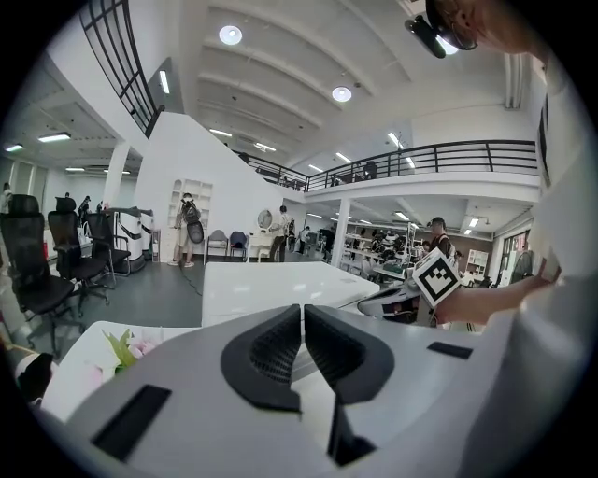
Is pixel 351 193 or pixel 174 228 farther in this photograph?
pixel 351 193

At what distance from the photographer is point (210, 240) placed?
10.084ft

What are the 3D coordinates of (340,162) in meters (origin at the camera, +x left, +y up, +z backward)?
(-2.195, 4.034, -6.859)

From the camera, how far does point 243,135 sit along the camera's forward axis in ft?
19.782

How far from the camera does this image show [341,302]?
27.1cm

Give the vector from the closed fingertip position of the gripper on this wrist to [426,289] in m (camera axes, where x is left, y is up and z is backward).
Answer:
(-0.198, -0.031, -0.066)

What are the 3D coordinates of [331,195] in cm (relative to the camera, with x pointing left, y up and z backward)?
(-108.8, 146.4, -466.0)

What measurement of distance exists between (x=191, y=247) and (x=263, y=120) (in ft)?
19.730

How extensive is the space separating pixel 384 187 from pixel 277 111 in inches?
204.22

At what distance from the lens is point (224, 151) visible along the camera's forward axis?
2.991 m

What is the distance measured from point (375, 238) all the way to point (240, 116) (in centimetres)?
726.7

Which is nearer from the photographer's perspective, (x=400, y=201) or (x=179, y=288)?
(x=179, y=288)

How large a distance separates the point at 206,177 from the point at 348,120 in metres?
5.260

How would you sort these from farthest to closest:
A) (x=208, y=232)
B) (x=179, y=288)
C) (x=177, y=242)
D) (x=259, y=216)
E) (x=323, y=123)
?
(x=323, y=123)
(x=259, y=216)
(x=208, y=232)
(x=177, y=242)
(x=179, y=288)

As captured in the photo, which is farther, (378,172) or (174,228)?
(378,172)

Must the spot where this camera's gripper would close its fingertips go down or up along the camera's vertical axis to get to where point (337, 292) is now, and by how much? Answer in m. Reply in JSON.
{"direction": "down", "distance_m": 0.070}

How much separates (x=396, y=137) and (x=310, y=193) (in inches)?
162.93

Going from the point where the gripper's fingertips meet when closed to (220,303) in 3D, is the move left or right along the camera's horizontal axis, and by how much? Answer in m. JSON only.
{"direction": "left", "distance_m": 0.127}

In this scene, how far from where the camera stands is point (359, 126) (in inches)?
159.29

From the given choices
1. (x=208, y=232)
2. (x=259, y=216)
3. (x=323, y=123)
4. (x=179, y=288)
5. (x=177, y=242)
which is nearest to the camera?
(x=179, y=288)

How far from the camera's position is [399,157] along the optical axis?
3.086 m

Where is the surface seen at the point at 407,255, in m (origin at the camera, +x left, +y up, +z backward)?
(-2.520, -0.403, -2.799)

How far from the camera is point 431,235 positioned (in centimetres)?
548.9

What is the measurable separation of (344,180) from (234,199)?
3.744m

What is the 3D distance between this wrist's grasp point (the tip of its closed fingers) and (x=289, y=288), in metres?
0.190

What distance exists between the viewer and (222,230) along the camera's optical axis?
10.725 ft

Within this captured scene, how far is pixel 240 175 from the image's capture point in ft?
11.000
